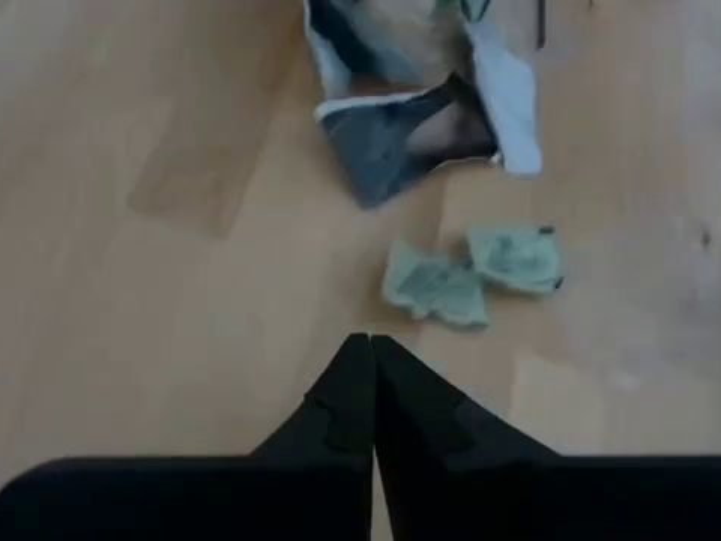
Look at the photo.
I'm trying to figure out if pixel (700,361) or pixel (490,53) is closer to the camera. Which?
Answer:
pixel (700,361)
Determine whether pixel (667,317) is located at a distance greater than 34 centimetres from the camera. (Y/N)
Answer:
N
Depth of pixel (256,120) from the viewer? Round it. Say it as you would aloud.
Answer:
twenty-one centimetres
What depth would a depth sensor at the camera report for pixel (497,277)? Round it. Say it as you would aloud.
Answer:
twenty-one centimetres
